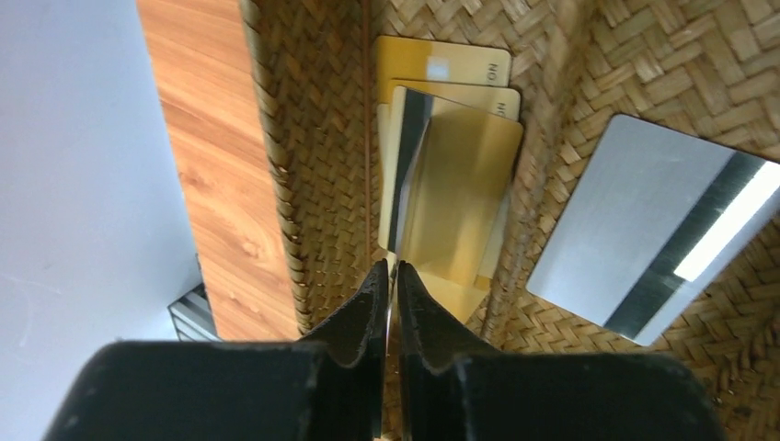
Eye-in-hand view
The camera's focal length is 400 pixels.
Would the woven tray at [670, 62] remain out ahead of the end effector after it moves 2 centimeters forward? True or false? true
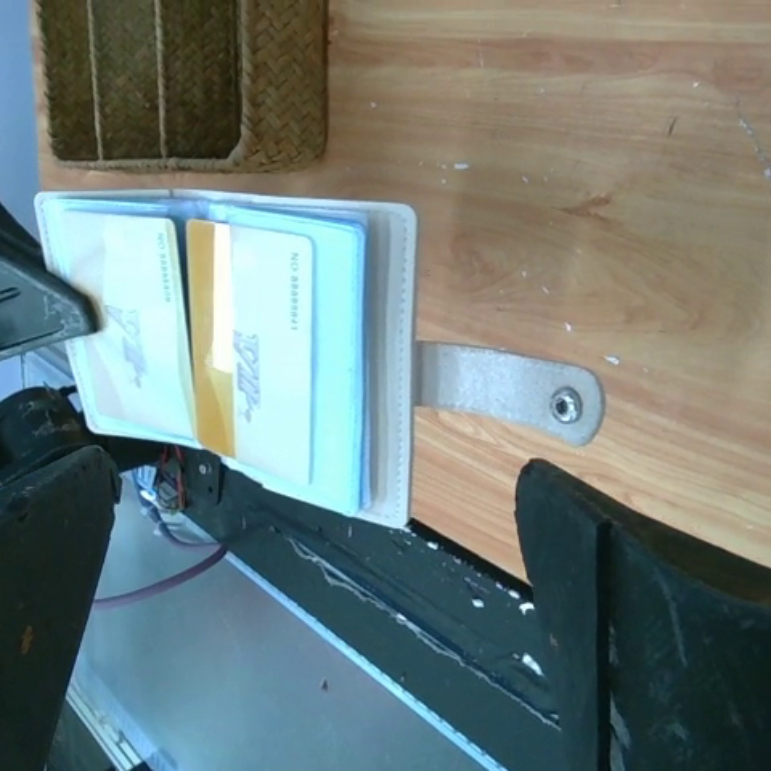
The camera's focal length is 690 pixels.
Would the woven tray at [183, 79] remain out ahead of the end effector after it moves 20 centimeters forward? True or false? true
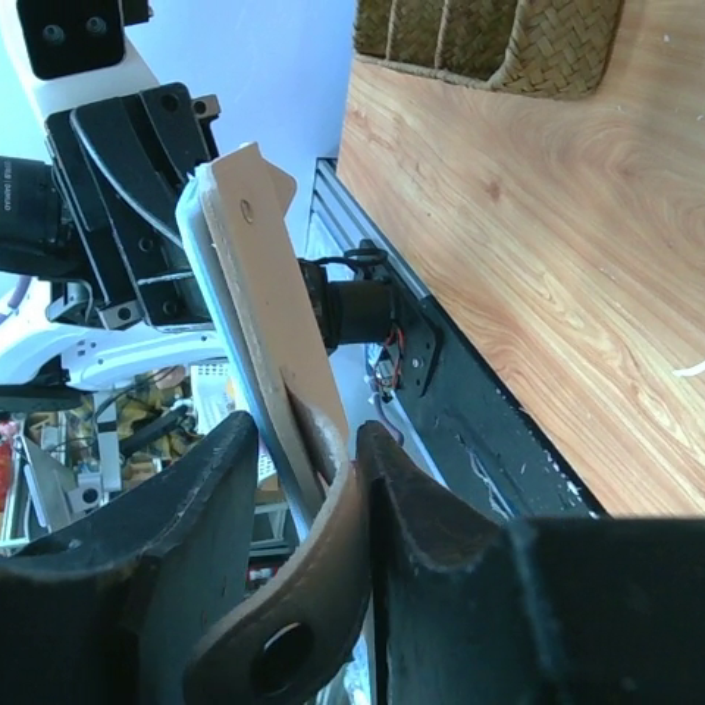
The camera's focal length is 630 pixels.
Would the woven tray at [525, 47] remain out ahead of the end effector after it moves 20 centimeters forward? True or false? true
